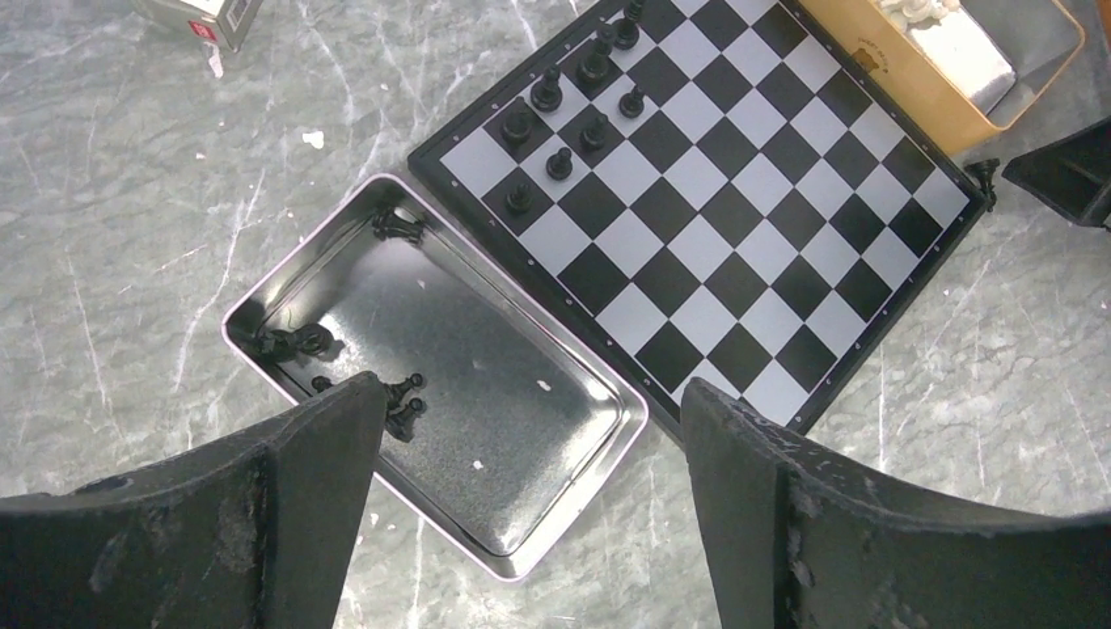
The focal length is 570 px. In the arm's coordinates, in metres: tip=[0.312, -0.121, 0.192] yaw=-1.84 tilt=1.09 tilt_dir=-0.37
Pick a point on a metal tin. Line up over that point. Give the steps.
Metal tin: pixel (529, 425)
Where the gripper would land: (488, 408)
Offset right in the image ≈ 0.024 m
Offset up in the image ≈ -0.010 m
Image right, in the arm's axes = (cos(yaw), sin(yaw)) = (cos(-1.84), sin(-1.84)) = (-0.266, -0.964)
Image up, in the arm's axes = (-sin(yaw), cos(yaw)) = (0.964, -0.266)
Move = offset right · image right + offset up · image up = 0.024 · (-0.266, -0.964) + (-0.010) · (0.964, -0.266) = (-0.016, -0.020) m
New position = tip + move = (0.312, -0.121) + (-0.016, -0.020) = (0.296, -0.141) m
Distance to move = √((-0.016)² + (-0.020)²) = 0.026 m
Lined up already (within 0.02 m)? 0.026 ≥ 0.02, so no
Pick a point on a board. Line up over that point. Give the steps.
Board: pixel (738, 239)
Where the gripper would land: (488, 408)
Offset right in the image ≈ 0.152 m
Offset up in the image ≈ 0.105 m
Image right, in the arm's axes = (cos(yaw), sin(yaw)) = (cos(-1.84), sin(-1.84)) = (-0.266, -0.964)
Image up, in the arm's axes = (-sin(yaw), cos(yaw)) = (0.964, -0.266)
Move = offset right · image right + offset up · image up = 0.152 · (-0.266, -0.964) + 0.105 · (0.964, -0.266) = (0.061, -0.174) m
New position = tip + move = (0.312, -0.121) + (0.061, -0.174) = (0.373, -0.295) m
Distance to move = √(0.061² + (-0.174)²) = 0.184 m
Lined up already (within 0.02 m)? 0.184 ≥ 0.02, so no
